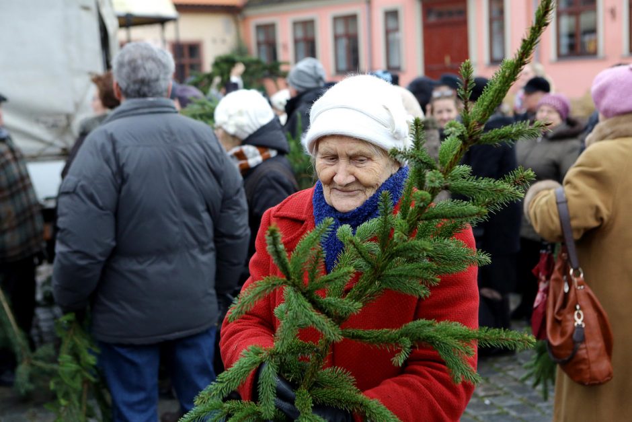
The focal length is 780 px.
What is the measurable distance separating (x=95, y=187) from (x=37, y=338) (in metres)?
3.26

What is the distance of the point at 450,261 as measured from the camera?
1474 millimetres

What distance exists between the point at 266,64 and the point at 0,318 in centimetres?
526

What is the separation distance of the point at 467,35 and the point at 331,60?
648 centimetres

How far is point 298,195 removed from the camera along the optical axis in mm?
2217

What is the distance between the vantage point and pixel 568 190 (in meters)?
3.12

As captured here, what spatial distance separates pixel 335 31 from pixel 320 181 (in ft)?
97.1

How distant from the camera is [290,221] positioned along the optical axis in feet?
6.97

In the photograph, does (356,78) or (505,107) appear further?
(505,107)

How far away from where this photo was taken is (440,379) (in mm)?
1839

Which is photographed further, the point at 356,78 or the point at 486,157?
the point at 486,157

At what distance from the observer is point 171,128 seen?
3.54 m

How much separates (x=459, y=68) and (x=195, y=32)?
32472 millimetres

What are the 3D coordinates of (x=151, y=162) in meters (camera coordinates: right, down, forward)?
(-0.72, -0.21, 3.43)

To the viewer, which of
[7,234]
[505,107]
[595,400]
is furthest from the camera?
[505,107]

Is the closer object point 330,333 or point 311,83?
point 330,333

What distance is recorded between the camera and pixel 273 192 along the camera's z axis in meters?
4.10

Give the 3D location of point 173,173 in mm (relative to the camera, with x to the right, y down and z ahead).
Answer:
(-633, -165, 3494)

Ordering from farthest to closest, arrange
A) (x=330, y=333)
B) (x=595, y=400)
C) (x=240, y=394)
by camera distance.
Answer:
(x=595, y=400)
(x=240, y=394)
(x=330, y=333)

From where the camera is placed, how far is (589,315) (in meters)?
3.11

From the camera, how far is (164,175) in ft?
11.3

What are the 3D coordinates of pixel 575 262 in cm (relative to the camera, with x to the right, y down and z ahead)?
(106, 21, 319)

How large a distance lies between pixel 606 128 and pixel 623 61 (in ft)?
67.2
